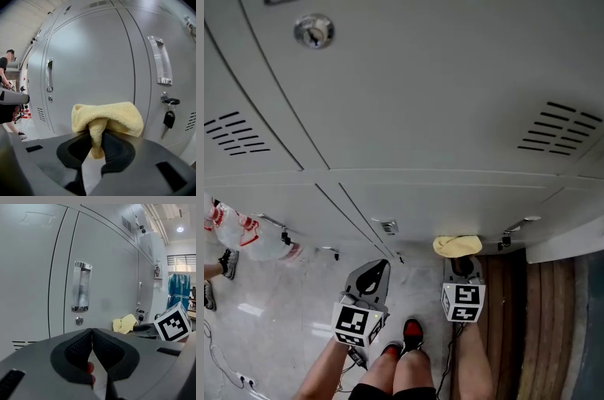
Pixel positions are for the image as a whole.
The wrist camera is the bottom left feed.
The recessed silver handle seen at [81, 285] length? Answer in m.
Roughly 0.106m at its longest.
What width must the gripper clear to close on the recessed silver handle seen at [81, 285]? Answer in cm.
I'd say 3.8cm.
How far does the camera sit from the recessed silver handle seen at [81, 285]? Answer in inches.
It's 5.9in away.
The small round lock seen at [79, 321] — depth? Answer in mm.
156mm.
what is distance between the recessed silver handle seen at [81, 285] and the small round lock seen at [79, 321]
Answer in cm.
Looks like 7.9cm.
